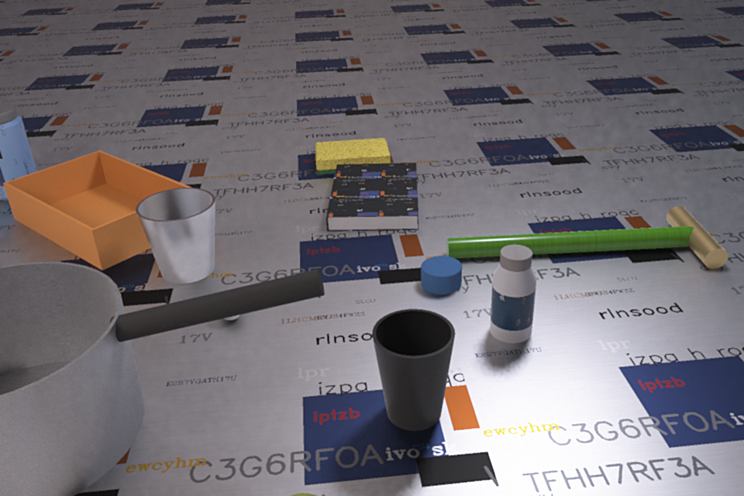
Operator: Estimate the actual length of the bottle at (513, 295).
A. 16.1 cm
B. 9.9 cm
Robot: B
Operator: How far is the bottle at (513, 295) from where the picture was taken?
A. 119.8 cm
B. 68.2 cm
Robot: B
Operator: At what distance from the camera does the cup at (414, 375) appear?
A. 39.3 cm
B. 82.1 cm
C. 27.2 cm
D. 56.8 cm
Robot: D
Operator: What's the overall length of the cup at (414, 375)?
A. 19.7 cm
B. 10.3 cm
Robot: B
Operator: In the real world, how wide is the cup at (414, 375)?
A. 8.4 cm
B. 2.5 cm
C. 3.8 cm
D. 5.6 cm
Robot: D
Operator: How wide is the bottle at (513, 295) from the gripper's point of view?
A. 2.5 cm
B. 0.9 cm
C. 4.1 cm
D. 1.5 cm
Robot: C
